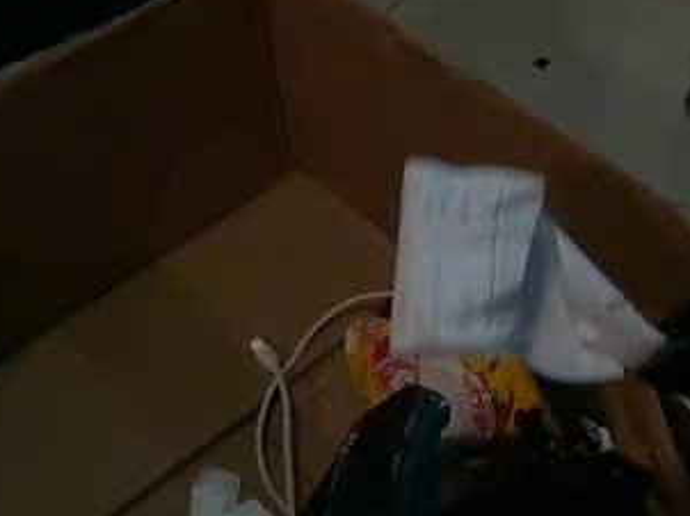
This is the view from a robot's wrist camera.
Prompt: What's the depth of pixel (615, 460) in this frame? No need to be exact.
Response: 0.45m or so.

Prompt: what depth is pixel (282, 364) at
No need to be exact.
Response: About 0.54m.

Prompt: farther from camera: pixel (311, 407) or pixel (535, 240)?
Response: Pixel (311, 407) is more distant.

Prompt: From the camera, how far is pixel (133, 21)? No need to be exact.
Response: Depth: 0.51m.

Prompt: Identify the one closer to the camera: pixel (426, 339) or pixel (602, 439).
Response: Pixel (426, 339), by the look of it.

